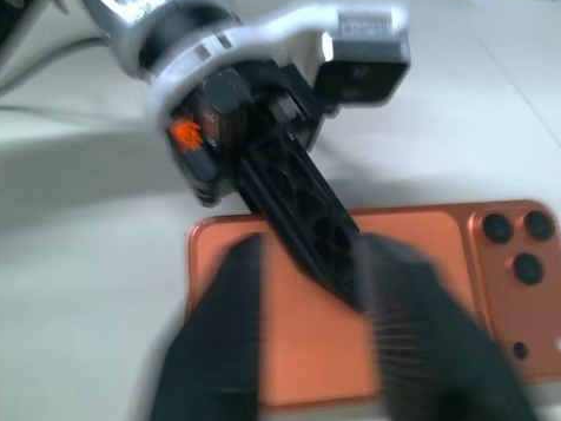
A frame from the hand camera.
Question: What's the depth to the spot at pixel (197, 252)?
Answer: 18.1 centimeters.

Question: Tell me the distance from the camera to the spot at pixel (282, 224).
Answer: 17.3 centimeters.

Question: Can you tell how far the spot at pixel (244, 219) is from the camera?
Answer: 18.8 centimeters.

Question: Estimate the distance between the camera and the spot at pixel (476, 46).
Answer: 44.4 centimeters.

Question: How far is the spot at pixel (222, 222) from where the picture was taken?
Answer: 18.7 centimeters.

Question: How far away does the spot at pixel (288, 257) sit from the point where this was shot?
Answer: 18.4 centimeters.

Question: Compute the norm of the vector from the spot at pixel (476, 46) to the spot at pixel (282, 224).
Answer: 36.6 centimeters.

